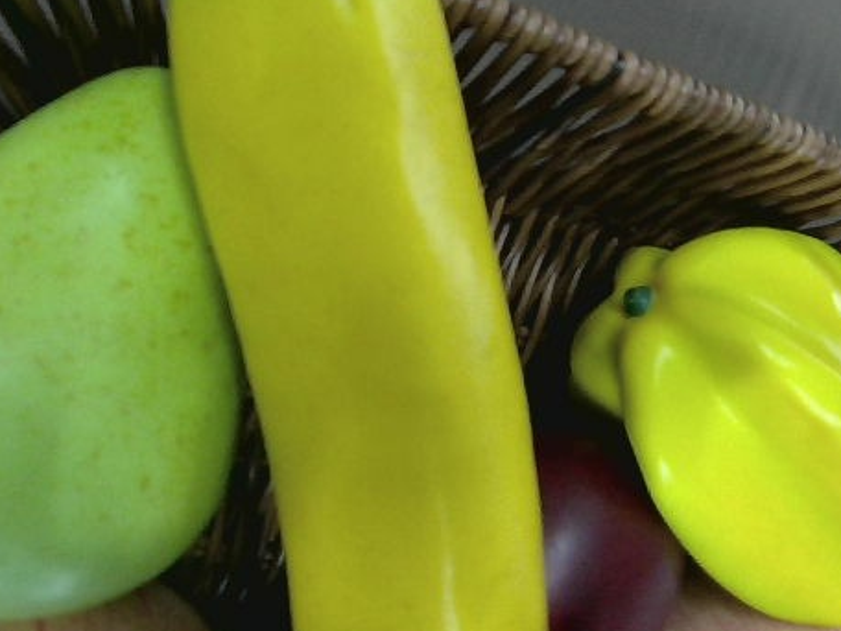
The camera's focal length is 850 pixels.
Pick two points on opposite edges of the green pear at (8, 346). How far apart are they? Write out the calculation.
Real size ≈ 7.0 cm
Opposite edges: (8, 130), (8, 619)
Size in pixels = 619 - 130 = 489 px
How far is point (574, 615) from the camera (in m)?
0.152
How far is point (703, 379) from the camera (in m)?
0.162
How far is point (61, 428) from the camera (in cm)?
11.1
